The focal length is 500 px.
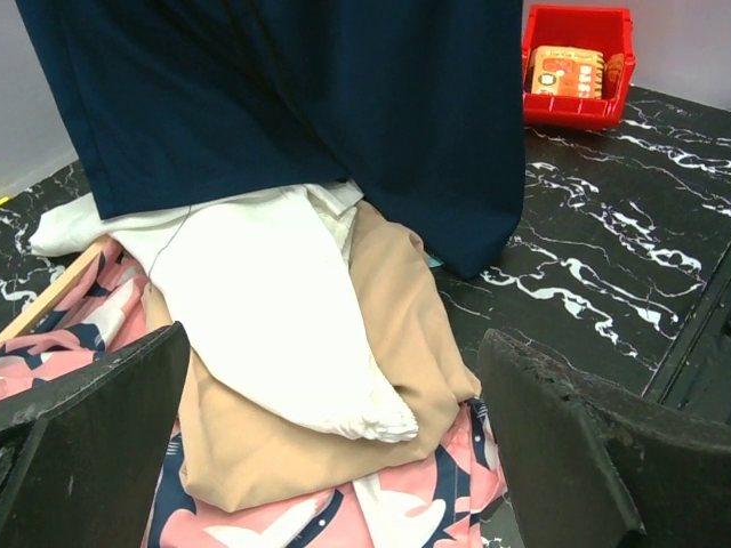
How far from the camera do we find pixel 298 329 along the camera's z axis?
372mm

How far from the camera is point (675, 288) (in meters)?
0.46

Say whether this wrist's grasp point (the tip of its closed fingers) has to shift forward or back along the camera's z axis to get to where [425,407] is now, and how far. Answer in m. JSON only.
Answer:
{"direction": "forward", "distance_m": 0.202}

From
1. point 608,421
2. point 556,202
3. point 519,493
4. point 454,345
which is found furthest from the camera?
point 556,202

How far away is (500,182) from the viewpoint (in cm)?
44.1

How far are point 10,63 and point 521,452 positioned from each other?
72.0cm

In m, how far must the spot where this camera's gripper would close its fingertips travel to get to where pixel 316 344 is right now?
0.22

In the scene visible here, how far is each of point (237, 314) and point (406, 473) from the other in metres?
0.17

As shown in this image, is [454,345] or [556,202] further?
[556,202]

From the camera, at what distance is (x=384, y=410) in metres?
0.33

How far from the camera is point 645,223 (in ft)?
1.67

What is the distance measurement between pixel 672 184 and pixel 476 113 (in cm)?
28.1

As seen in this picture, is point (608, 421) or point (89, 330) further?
point (89, 330)

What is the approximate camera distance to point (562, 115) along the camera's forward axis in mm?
585

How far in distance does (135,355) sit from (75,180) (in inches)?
24.50

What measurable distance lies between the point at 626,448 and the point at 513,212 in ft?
1.34

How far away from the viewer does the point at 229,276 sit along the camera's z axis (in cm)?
41.0

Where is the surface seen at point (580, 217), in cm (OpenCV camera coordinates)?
(22.1, -5.8, 52.0)

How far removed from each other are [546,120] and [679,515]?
1.991ft

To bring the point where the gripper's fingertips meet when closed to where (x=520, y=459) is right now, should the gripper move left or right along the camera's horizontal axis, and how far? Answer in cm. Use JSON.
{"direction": "right", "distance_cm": 4.7}

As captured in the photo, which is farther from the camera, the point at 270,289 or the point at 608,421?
the point at 270,289

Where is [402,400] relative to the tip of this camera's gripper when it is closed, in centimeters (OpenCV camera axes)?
(3.7, 7.1, 20.5)

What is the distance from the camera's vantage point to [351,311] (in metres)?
0.38

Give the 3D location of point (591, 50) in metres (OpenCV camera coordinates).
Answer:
(0.289, -0.287, 0.649)

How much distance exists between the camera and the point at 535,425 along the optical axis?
0.354 feet

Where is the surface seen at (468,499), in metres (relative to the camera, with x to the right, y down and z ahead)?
(0.070, 0.154, 0.339)

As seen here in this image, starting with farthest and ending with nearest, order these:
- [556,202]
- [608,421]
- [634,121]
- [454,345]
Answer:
[634,121]
[556,202]
[454,345]
[608,421]
